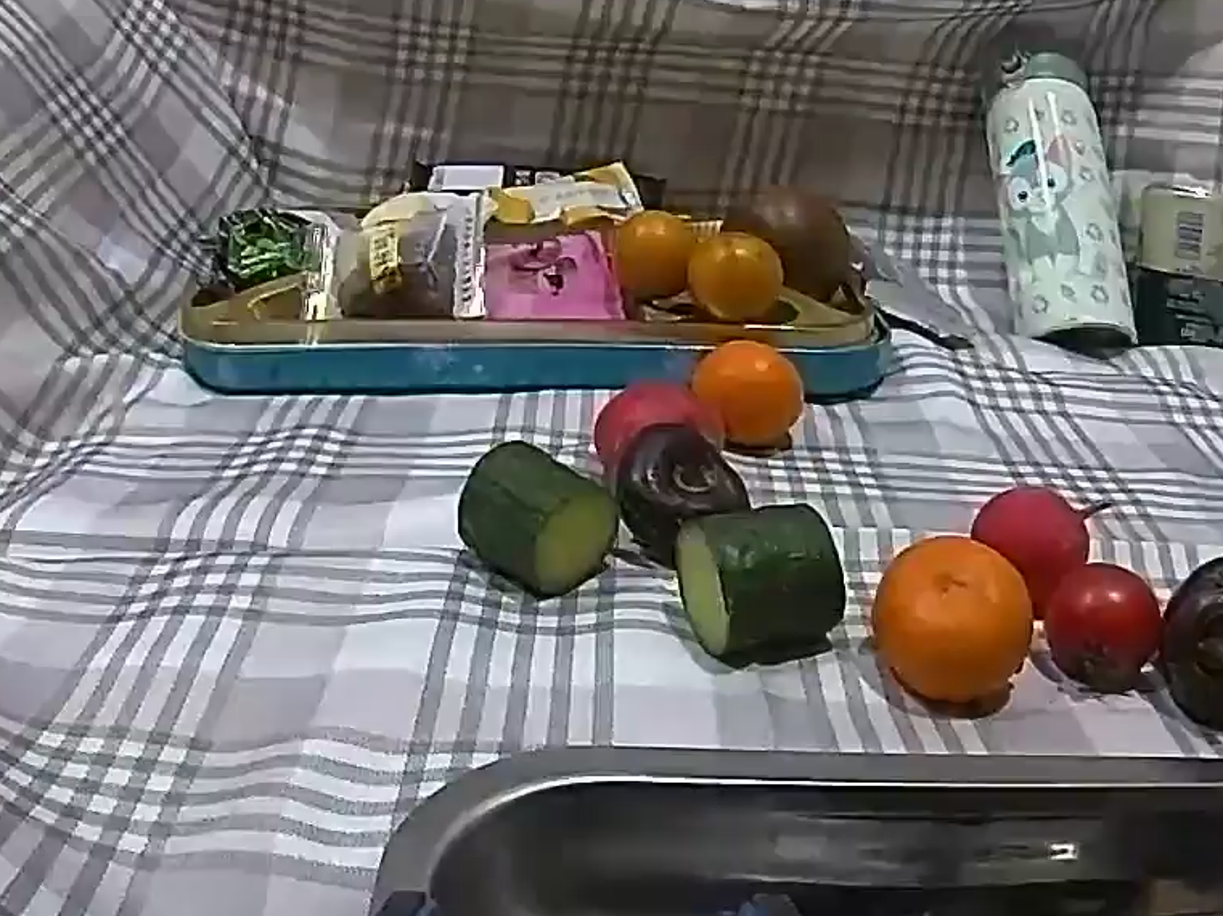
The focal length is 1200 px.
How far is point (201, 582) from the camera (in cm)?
33.5
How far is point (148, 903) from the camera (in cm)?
22.8
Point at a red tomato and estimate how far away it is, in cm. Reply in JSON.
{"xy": [1106, 624], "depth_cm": 30.3}
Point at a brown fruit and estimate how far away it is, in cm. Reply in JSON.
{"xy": [788, 230], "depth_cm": 49.8}
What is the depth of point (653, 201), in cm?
60.7
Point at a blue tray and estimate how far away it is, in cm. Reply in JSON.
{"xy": [531, 367], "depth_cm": 46.5}
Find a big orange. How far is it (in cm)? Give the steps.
Pixel: (950, 597)
Edge pixels: (914, 696), (989, 546)
Size in pixels = sqrt((989 - 914)^2 + (696 - 546)^2) = 168 px
Real size: about 4.3 cm
Distance from the camera = focal length * real size / size in pixels = 1200 * 4.3 / 168 = 30.7 cm
